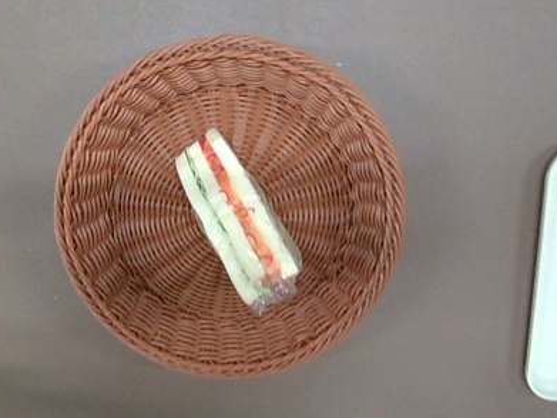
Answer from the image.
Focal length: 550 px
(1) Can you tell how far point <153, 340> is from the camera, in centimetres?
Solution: 48.9
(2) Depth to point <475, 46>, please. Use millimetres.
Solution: 502
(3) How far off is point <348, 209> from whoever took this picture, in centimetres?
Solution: 51.0
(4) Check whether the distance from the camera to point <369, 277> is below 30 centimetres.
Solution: No.
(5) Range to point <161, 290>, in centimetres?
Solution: 51.6
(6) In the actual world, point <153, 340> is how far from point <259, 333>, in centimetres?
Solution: 10.1
